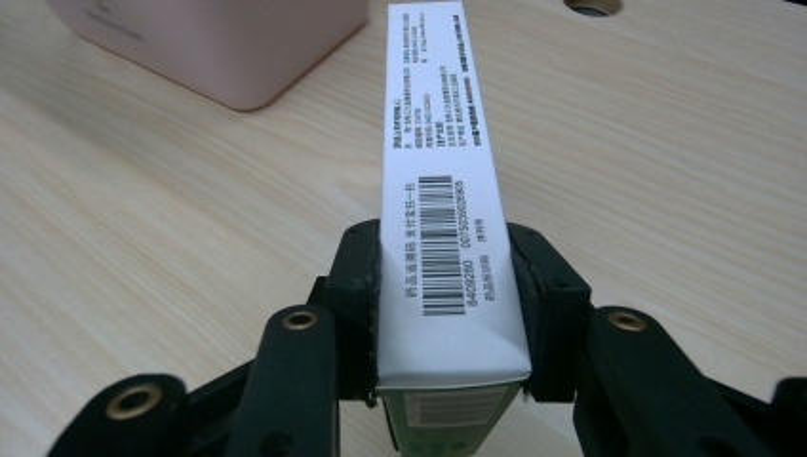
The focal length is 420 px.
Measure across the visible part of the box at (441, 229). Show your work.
Real size ~ 2.8 cm
Opposite edges: (381, 229), (505, 229)
Apparent size = 505 - 381 = 124 px
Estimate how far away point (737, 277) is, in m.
0.202
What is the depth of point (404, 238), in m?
0.094
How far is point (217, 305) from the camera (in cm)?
19.8
